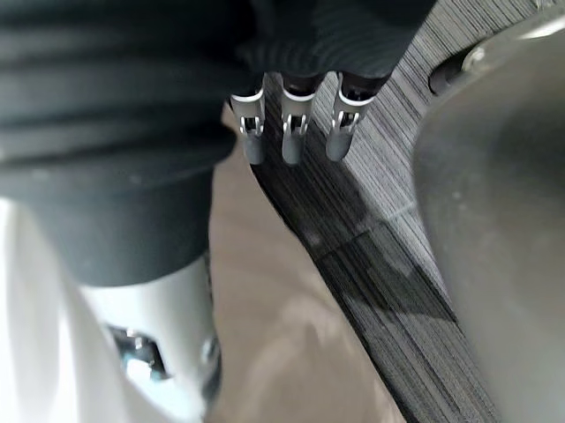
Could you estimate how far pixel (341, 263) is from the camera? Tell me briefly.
Maybe 578 mm.
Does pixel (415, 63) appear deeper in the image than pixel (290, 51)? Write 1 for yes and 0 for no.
1
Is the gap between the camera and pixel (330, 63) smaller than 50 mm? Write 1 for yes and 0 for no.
0
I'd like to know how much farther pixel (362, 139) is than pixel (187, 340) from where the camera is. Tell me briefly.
Looks like 463 mm.
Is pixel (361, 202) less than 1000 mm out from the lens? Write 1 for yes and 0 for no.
1
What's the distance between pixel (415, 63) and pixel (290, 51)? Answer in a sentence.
My estimate is 550 mm.
